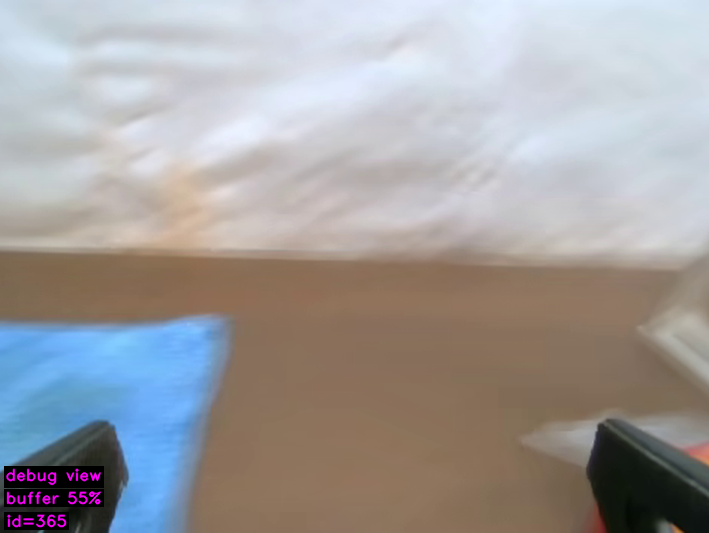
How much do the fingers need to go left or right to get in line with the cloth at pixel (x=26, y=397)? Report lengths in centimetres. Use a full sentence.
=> Lining my fingers up with the cloth at pixel (x=26, y=397) takes a sideways move of 24.7 cm to the left.
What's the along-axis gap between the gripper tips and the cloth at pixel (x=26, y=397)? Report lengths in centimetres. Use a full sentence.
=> Measured along the approach axis, the fingertips are short of the cloth at pixel (x=26, y=397) by 19.0 cm.
